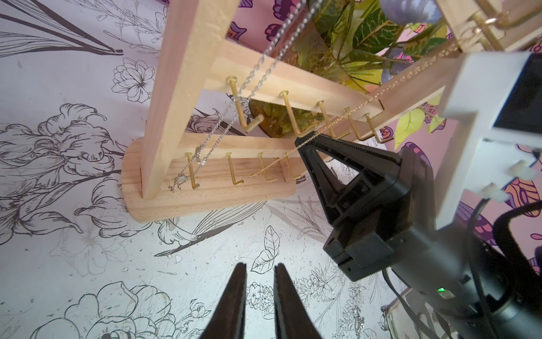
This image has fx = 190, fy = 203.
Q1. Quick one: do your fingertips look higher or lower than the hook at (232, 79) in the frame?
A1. lower

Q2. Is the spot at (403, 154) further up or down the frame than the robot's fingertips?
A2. up

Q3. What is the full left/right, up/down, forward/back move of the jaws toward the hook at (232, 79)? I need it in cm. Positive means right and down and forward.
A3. -1.6, -8.1, 5.0

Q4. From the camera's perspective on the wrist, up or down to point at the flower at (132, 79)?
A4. up

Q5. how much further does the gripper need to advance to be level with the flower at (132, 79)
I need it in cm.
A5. 20.9

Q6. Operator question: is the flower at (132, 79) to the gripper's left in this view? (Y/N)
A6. Y

